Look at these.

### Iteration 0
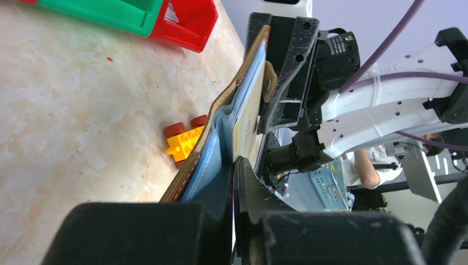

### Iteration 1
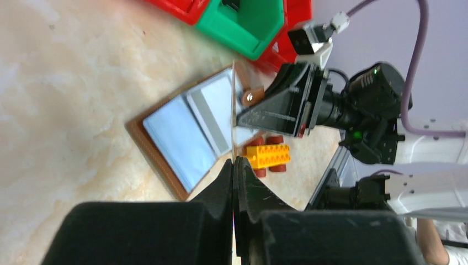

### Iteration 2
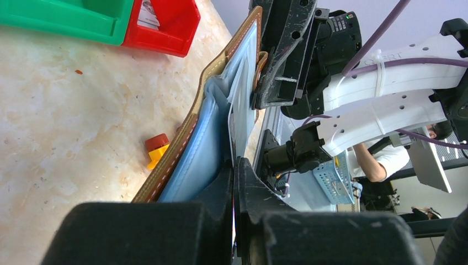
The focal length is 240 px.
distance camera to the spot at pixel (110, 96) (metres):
0.279
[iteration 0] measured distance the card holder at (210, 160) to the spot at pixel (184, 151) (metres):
0.212
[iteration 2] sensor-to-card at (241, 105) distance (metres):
0.146
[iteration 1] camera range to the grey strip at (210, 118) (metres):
0.288
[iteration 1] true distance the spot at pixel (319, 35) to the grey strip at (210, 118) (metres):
0.185
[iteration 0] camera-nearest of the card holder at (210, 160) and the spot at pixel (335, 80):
card holder at (210, 160)
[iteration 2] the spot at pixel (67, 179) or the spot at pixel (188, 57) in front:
spot at pixel (67, 179)
